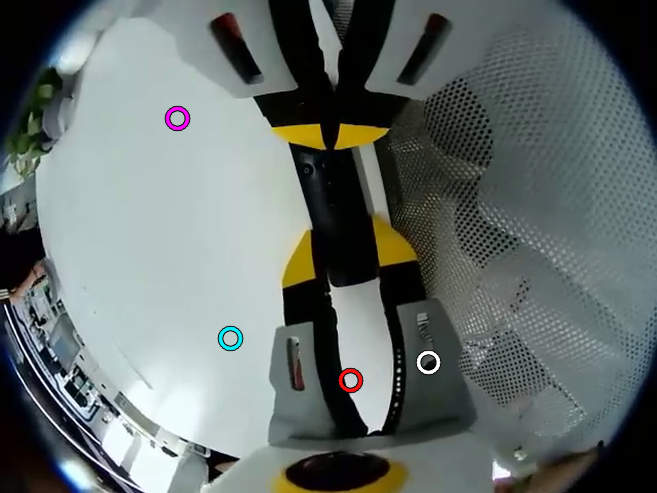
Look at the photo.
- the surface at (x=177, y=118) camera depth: 0.126m
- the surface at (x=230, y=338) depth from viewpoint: 0.199m
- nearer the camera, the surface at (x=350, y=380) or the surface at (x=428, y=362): The surface at (x=428, y=362)
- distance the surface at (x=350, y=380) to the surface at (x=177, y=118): 0.316m
